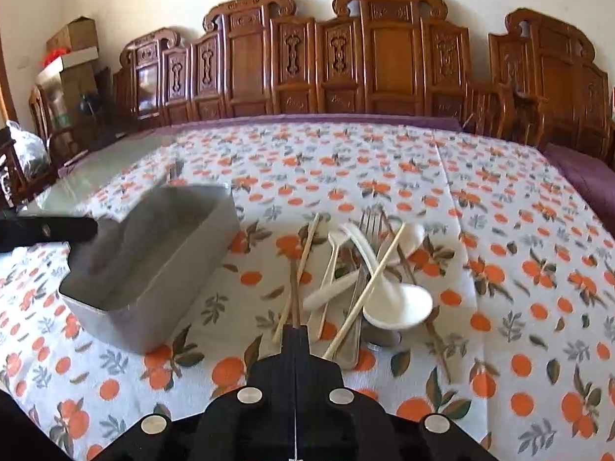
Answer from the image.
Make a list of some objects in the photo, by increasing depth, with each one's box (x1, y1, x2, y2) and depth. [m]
white ladle: [343, 223, 433, 331], 0.247 m
white ladle: [303, 223, 426, 312], 0.297 m
white ladle: [305, 230, 349, 342], 0.303 m
gray rectangular container: [59, 185, 239, 353], 0.324 m
metal fork: [335, 208, 383, 370], 0.350 m

